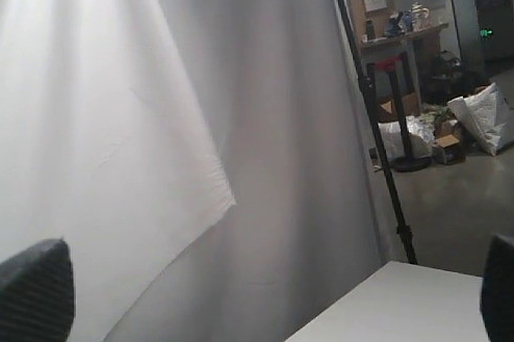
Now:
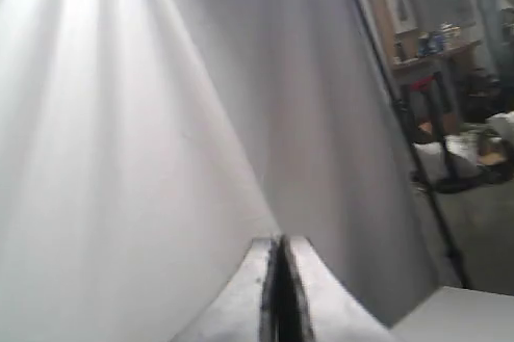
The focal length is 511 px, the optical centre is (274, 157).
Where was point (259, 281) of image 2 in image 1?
moved
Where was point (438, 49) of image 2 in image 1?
[406, 29]
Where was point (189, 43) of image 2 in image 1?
out of view
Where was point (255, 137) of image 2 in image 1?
[216, 103]
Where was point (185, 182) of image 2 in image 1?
[141, 144]
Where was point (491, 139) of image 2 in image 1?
[449, 122]
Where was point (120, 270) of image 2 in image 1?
[66, 230]
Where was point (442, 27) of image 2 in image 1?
[413, 7]
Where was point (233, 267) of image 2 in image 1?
[185, 233]
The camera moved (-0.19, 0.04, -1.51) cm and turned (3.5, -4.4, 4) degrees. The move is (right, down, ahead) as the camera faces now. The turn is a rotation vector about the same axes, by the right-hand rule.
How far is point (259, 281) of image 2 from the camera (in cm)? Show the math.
Same point in image 1: it moved, so can't triangulate
Depth ≈ 9.2 cm
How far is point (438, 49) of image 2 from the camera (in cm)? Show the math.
Same point in image 1: (406, 29)
Lens distortion: small
With the camera's turn undone = (406, 29) rotated by (-3.5, 4.4, -4) degrees = (438, 49)
Parallax in x = 438 − 438 = 0 px, too small to triangulate
Depth ≈ 307.6 cm
